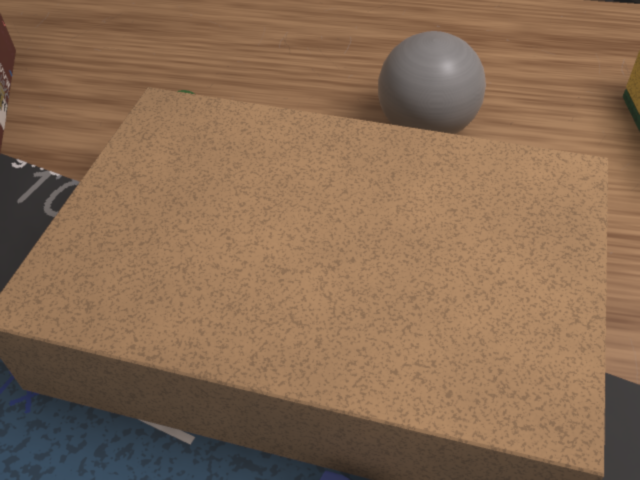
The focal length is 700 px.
am i right that the box at (328, 292) is further from camera than the ball at (432, 83)
Return a boolean.
=> False
how far apart the box at (328, 292) and the ball at (432, 83)
Give it in mm.
=> 139 millimeters
In this picture, how far from the camera is pixel (237, 256)? Give it in mm.
=> 270 millimeters
Tell me how far into the scene pixel (91, 288) sits, measured from the camera. Give it in mm.
=> 262 millimeters
Identify whichever of pixel (638, 87) and pixel (180, 405) lies farther from the camera.
=> Pixel (638, 87)
depth from camera for pixel (464, 241)
Give it in mm.
=> 272 millimeters
Which lies at the greater depth: pixel (373, 213) or pixel (34, 108)?
=> Pixel (34, 108)
How far do you reckon pixel (180, 405) is from pixel (638, 87)? Give it in mm.
=> 297 millimeters
